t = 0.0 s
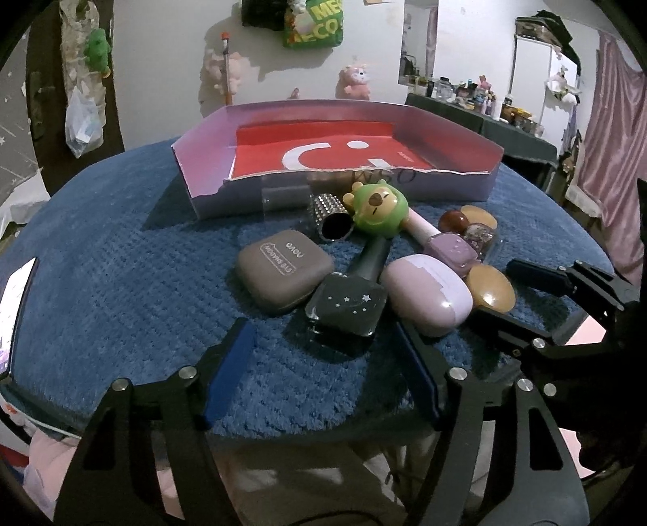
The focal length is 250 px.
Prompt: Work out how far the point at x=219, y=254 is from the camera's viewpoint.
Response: Along the camera's viewing axis, the point at x=219, y=254 is 0.166 metres out.

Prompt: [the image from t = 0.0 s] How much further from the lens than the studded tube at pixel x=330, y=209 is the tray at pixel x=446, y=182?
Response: Seen from the camera, the tray at pixel x=446, y=182 lies further off than the studded tube at pixel x=330, y=209 by about 0.038 metres.

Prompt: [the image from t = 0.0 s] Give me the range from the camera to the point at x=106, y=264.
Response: The range from the camera to the point at x=106, y=264 is 0.152 metres.

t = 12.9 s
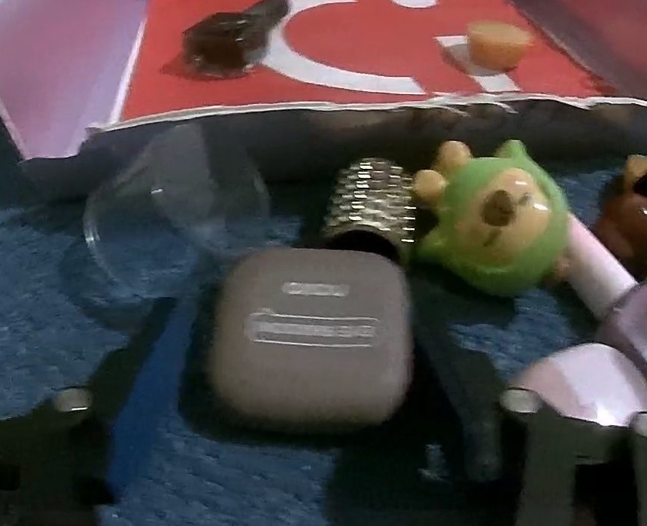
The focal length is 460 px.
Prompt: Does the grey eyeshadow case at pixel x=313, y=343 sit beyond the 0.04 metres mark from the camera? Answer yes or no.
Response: yes

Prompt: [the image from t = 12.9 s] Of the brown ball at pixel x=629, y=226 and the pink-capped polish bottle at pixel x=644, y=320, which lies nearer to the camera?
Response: Of the two, the brown ball at pixel x=629, y=226 and the pink-capped polish bottle at pixel x=644, y=320, the one nearest the camera is the pink-capped polish bottle.

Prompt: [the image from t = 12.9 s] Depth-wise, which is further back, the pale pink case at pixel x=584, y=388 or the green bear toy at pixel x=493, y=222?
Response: Ranking the pale pink case at pixel x=584, y=388 and the green bear toy at pixel x=493, y=222 by depth, the farther comes out as the green bear toy.

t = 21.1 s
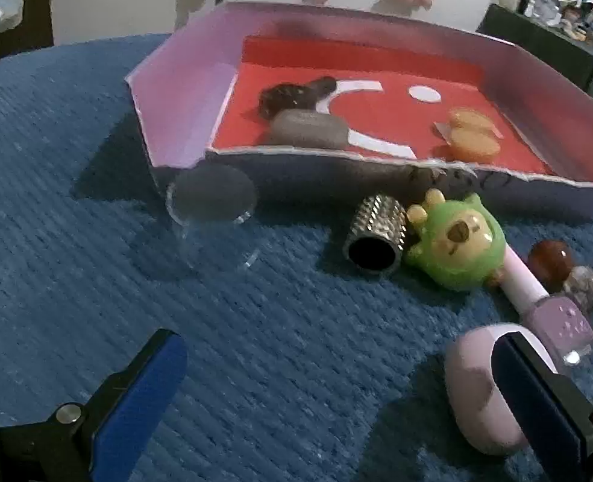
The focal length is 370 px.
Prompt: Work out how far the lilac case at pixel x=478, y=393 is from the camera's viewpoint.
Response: Relative to the camera, the lilac case at pixel x=478, y=393 sits at a depth of 0.108 metres.

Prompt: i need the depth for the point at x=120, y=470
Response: The estimated depth of the point at x=120, y=470 from the camera is 0.067 metres.

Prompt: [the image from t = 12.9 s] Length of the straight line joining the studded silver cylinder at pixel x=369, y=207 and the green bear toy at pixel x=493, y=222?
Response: distance from the studded silver cylinder at pixel x=369, y=207 to the green bear toy at pixel x=493, y=222 is roughly 0.035 metres

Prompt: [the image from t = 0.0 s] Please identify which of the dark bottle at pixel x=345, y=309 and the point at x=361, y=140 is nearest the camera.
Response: Weighing the dark bottle at pixel x=345, y=309 against the point at x=361, y=140 for camera distance, the nearer is the dark bottle at pixel x=345, y=309.

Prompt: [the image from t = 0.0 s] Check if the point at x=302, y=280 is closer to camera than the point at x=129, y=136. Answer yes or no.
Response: yes

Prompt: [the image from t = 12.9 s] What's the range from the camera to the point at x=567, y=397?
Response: The camera is separated from the point at x=567, y=397 by 0.094 metres.

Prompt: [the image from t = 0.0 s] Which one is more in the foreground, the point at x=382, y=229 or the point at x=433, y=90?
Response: Weighing the point at x=382, y=229 against the point at x=433, y=90 for camera distance, the nearer is the point at x=382, y=229.

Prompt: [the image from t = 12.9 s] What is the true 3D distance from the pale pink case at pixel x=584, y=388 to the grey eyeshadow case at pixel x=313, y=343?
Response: The segment joining the pale pink case at pixel x=584, y=388 and the grey eyeshadow case at pixel x=313, y=343 has a length of 0.066 metres.

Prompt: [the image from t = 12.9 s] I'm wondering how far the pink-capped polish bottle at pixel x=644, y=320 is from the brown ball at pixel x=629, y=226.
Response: The Euclidean distance from the brown ball at pixel x=629, y=226 to the pink-capped polish bottle at pixel x=644, y=320 measures 0.041 metres.

